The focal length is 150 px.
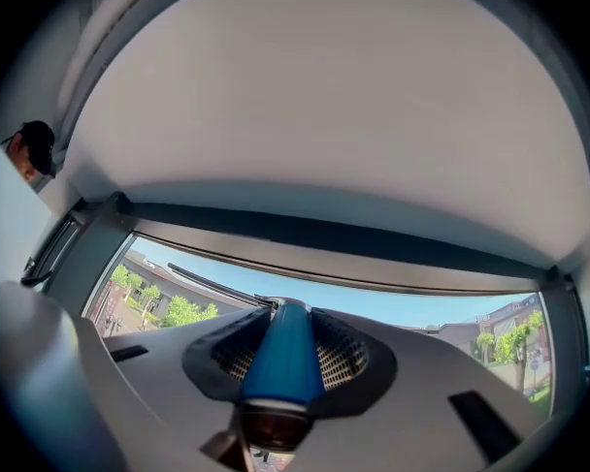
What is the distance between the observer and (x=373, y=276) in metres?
0.23

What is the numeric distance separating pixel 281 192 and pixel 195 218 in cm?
18.8

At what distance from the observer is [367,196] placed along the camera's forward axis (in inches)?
7.05

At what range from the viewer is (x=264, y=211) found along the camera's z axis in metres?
0.24

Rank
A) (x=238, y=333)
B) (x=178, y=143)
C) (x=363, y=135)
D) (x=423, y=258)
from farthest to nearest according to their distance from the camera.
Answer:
(x=423, y=258) > (x=178, y=143) > (x=363, y=135) > (x=238, y=333)

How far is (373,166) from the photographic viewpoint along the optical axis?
146mm

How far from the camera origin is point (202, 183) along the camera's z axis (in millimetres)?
213

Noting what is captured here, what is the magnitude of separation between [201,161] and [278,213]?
0.14 meters

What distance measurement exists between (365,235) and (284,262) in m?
0.14

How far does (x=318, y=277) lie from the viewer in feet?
0.83

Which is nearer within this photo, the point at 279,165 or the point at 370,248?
the point at 279,165

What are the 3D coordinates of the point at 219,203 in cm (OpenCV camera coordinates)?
(-13.6, -6.0, 24.3)

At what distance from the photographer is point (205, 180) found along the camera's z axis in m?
0.21

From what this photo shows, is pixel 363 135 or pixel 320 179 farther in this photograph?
pixel 320 179

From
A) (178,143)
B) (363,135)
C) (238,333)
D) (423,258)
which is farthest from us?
(423,258)

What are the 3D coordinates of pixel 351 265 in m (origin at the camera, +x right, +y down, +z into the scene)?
(0.092, 0.047, 0.226)

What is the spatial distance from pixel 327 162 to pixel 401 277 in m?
0.23

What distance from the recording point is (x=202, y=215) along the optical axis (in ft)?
0.84

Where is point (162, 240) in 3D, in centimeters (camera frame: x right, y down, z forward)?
(-34.4, 1.2, 30.2)

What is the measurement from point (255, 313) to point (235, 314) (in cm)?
1.5

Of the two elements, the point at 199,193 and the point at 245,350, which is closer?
the point at 245,350

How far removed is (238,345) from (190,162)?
0.806 feet

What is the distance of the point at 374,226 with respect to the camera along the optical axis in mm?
219
